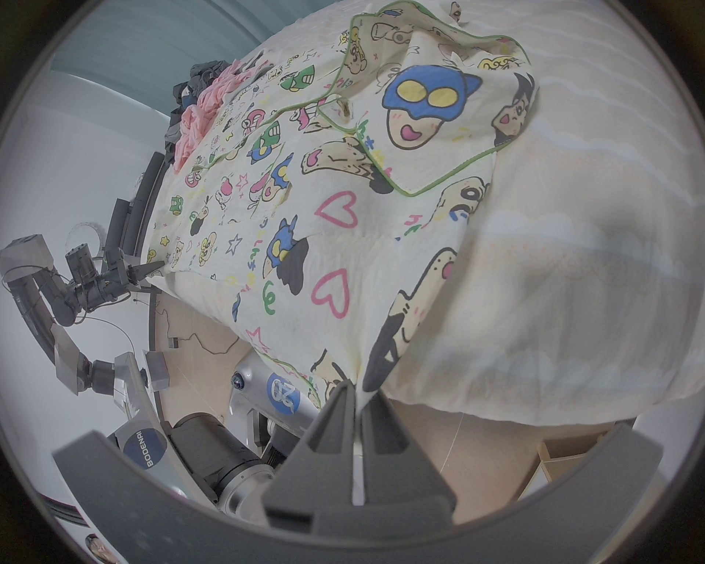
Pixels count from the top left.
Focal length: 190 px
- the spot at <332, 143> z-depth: 0.100 m
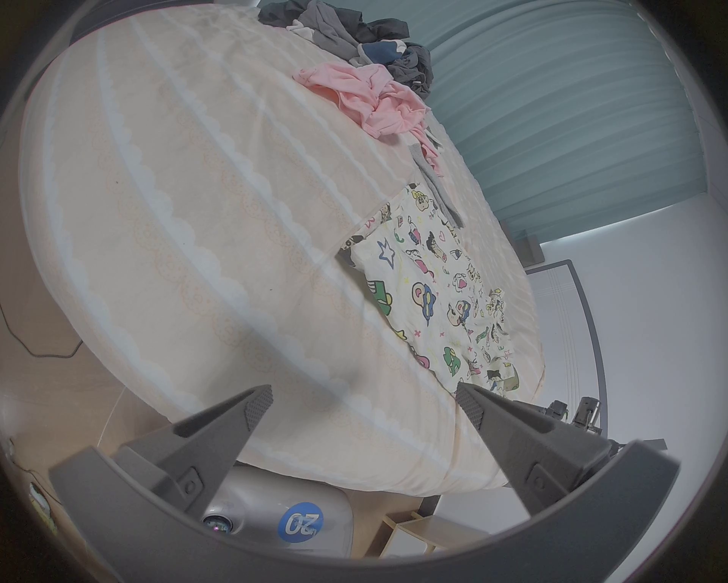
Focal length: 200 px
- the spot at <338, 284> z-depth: 0.181 m
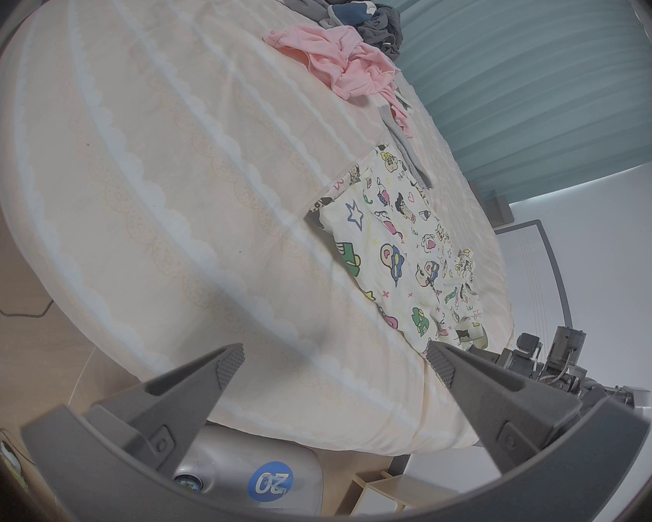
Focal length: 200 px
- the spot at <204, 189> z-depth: 0.130 m
